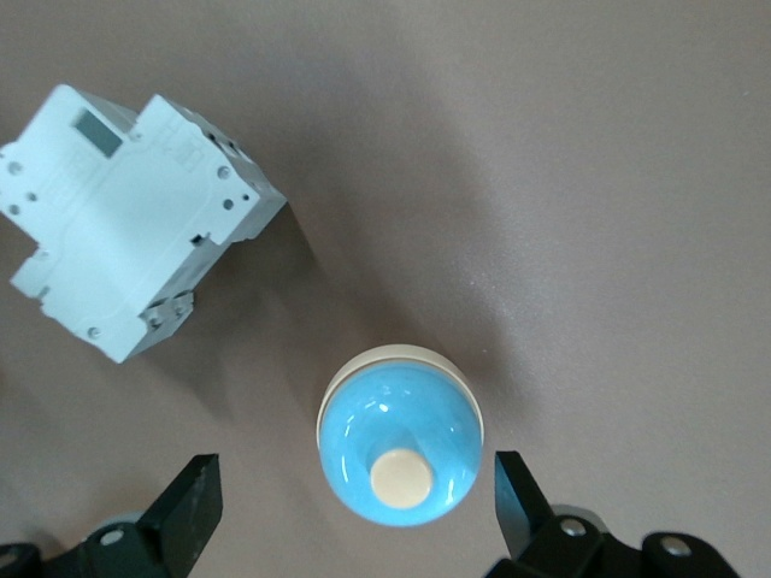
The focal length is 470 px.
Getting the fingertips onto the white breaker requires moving 0.067 metres to the left, 0.088 metres up and 0.012 metres back.
